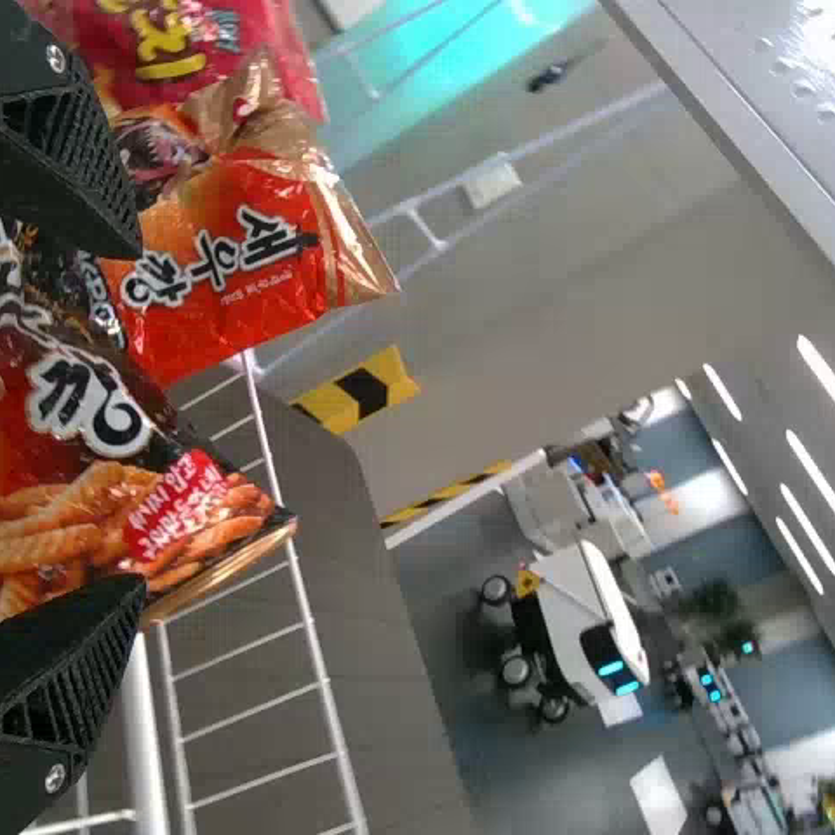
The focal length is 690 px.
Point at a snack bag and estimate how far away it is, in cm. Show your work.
Position in the image: (258, 244)
Endpoints: (103, 270), (331, 171)
Size in pixels = √((331 - 103)² + (270 - 171)²) = 249 px
Real size ≈ 12.2 cm
Distance = focal length · real size / size in pixels = 690 · 12.2 / 249 = 33.8 cm
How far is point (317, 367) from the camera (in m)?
1.72
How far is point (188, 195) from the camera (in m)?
0.34
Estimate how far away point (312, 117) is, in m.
0.38
